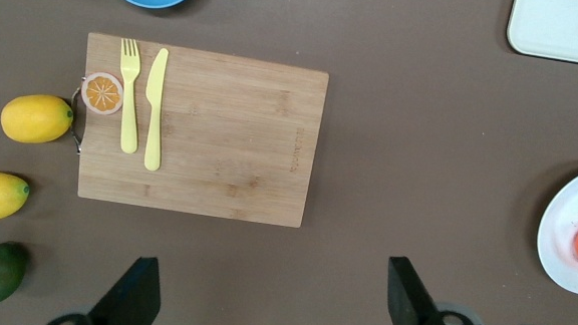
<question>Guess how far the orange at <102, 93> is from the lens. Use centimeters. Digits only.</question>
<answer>52.9</answer>
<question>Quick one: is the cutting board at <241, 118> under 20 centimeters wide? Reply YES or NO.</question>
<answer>NO</answer>
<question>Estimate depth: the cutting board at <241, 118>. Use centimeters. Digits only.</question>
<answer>55.0</answer>
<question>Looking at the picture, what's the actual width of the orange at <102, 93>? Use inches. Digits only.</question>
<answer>2.2</answer>
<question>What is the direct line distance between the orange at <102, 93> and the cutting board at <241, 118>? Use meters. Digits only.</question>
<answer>0.191</answer>
